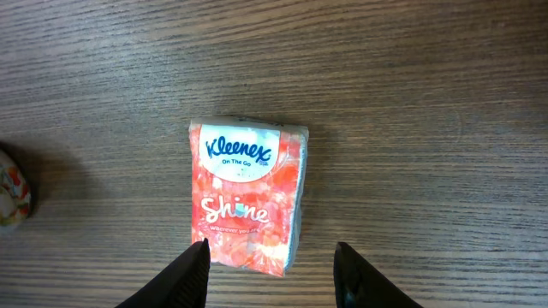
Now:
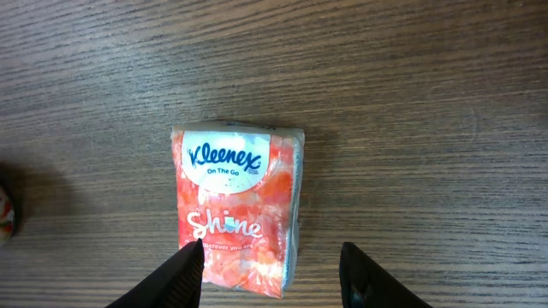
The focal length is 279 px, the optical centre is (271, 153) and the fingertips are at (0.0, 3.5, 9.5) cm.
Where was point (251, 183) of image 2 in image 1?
[261, 173]
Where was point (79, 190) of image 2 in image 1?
[94, 176]
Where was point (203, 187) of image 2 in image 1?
[217, 176]
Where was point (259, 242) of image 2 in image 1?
[265, 226]
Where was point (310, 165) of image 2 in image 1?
[312, 159]
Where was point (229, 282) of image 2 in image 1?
[236, 262]
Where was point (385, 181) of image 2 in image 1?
[379, 176]
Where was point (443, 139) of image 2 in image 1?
[431, 140]
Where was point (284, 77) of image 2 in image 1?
[292, 79]
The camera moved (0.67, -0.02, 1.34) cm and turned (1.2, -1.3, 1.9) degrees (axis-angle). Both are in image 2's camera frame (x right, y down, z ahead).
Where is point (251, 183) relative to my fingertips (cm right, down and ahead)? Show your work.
In image 1: (261, 173)
Lens distortion: small
Without the rotation = (261, 173) rotated by (-1.2, 1.3, -1.9) degrees = (268, 179)
Shift in x = 268 - 251 = 17 px
Pixels from centre = 268 - 271 = -3 px
Depth = (focal length * move right - pixels from centre * move ahead) / shift = (279 * 0.67 - (-3) * 1.34) / 17 = (186.93 - (-4.02)) / 17 = 190.95 / 17 = 11.2 cm
Right of the camera = (x - centre x) * depth / focal length = (251 - 271) * 11.2 / 279 = -0.8 cm
Down from the camera = (y - centre y) * depth / focal length = (183 - 153) * 11.2 / 279 = 1.2 cm
Offset = (right, down, depth) - fingertips = (-0.8, 1.2, 11.2) - (0.0, 3.5, 9.5) = (-0.8, -2.3, 1.7) cm
Is that point where the fingertips would close? no
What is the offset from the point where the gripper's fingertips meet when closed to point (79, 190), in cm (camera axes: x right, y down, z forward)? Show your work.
In image 1: (94, 176)
Lens distortion: small
Without the rotation = (94, 176) rotated by (-1.2, 1.3, -1.9) degrees = (103, 187)
Shift in x = 103 - 79 = 24 px
Pixels from centre = 103 - 271 = -168 px
Depth = (focal length * move right - pixels from centre * move ahead) / shift = (279 * 0.67 - (-168) * 1.34) / 24 = (186.93 - (-225.12)) / 24 = 412.05 / 24 = 17.2 cm
Right of the camera ~ -12.0 cm
Down from the camera ~ 2.3 cm
Offset = (right, down, depth) - fingertips = (-12.0, 2.3, 17.2) - (0.0, 3.5, 9.5) = (-12.0, -1.2, 7.7) cm
Is that point where the fingertips would close? no
